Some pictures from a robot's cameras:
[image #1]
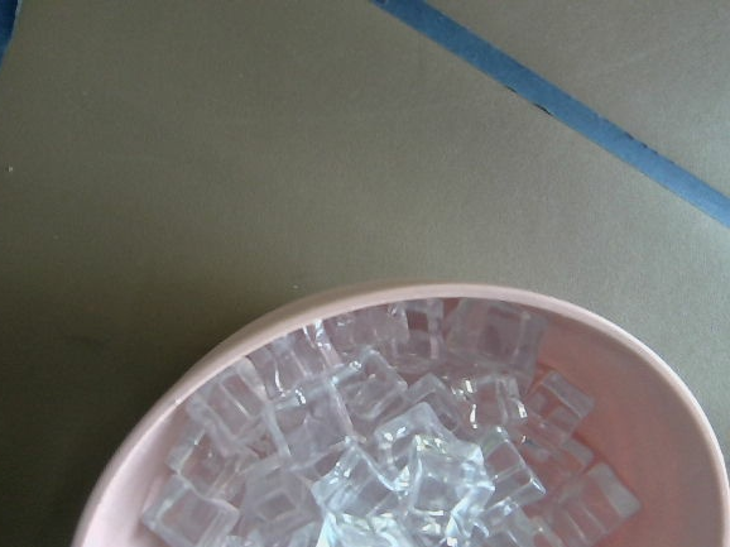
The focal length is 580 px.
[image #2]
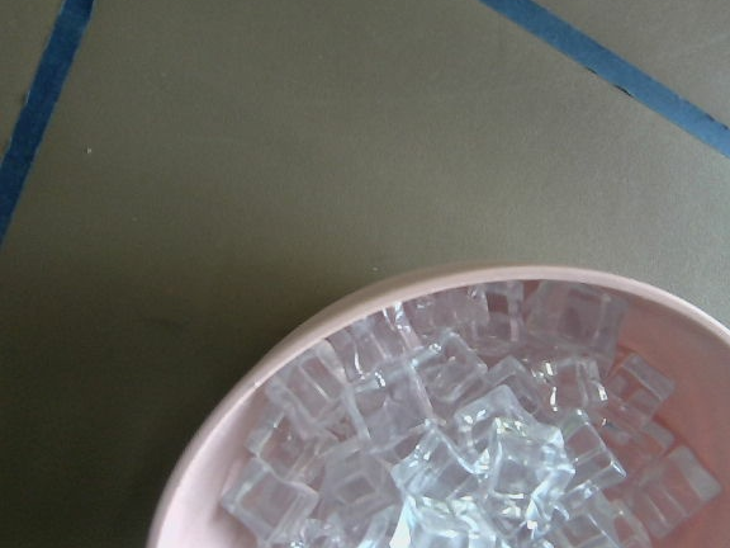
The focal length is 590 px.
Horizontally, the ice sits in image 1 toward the right.
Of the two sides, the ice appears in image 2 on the right.
